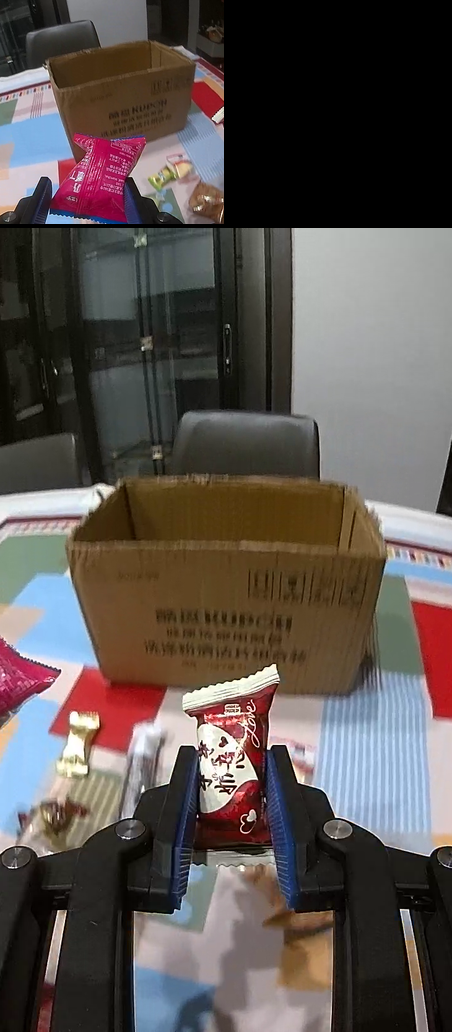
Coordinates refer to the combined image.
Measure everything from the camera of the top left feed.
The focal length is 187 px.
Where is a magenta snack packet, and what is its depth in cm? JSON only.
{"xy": [103, 171], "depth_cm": 11.2}
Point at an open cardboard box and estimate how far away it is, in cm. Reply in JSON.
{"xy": [122, 92], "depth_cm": 25.5}
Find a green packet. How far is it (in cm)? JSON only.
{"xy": [161, 178], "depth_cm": 27.7}
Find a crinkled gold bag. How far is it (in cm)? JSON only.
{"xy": [211, 203], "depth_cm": 20.8}
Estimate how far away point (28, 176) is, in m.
0.34
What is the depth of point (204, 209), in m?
0.21
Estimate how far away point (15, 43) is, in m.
1.36
